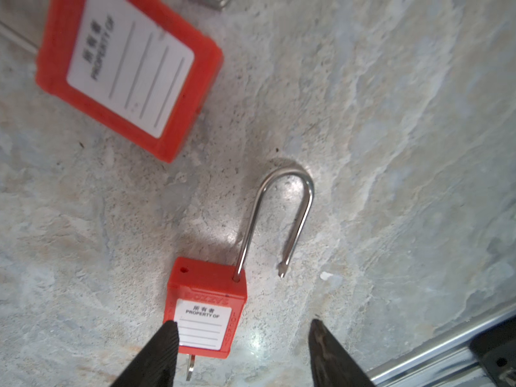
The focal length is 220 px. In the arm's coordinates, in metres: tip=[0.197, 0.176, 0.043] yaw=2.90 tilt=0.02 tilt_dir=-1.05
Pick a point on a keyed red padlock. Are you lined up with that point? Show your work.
Keyed red padlock: at (207, 286)
Going straight down, the gripper lands at: (235, 305)
Offset right in the image ≈ -0.013 m
Offset up in the image ≈ 0.010 m
Image right, in the arm's axes = (cos(yaw), sin(yaw)) = (cos(2.90), sin(2.90)) = (-0.971, 0.239)
Image up, in the arm's axes = (-sin(yaw), cos(yaw)) = (-0.239, -0.971)
Move = offset right × image right + offset up × image up = -0.013 × (-0.971, 0.239) + 0.010 × (-0.239, -0.971) = (0.010, -0.013) m
Target = tip + move = (0.197, 0.176) + (0.010, -0.013) = (0.207, 0.163) m
Length of the move = √(0.010² + (-0.013)²) = 0.016 m
Lined up (within 0.02 m)? 0.016 < 0.02, so yes
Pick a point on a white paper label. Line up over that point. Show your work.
White paper label: at (132, 63)
Going straight down, the gripper lands at: (235, 305)
Offset right in the image ≈ -0.030 m
Offset up in the image ≈ 0.094 m
Image right, in the arm's axes = (cos(yaw), sin(yaw)) = (cos(2.90), sin(2.90)) = (-0.971, 0.239)
Image up, in the arm's axes = (-sin(yaw), cos(yaw)) = (-0.239, -0.971)
Move = offset right × image right + offset up × image up = -0.030 × (-0.971, 0.239) + 0.094 × (-0.239, -0.971) = (0.007, -0.098) m
Target = tip + move = (0.197, 0.176) + (0.007, -0.098) = (0.204, 0.078) m
Length of the move = √(0.007² + (-0.098)²) = 0.098 m
Lined up before moving (within 0.02 m)? 0.098 ≥ 0.02, so no
